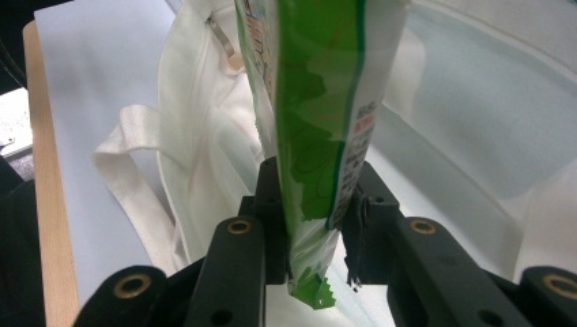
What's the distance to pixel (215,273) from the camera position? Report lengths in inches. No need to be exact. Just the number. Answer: 2
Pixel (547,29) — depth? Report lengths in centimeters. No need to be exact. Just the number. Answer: 13
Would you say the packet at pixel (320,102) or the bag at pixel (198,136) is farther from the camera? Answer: bag
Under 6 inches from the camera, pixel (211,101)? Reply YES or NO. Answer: NO
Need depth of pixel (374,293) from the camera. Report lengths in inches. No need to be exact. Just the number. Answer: 7
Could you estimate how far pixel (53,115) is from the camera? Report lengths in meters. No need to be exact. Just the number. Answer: 0.29
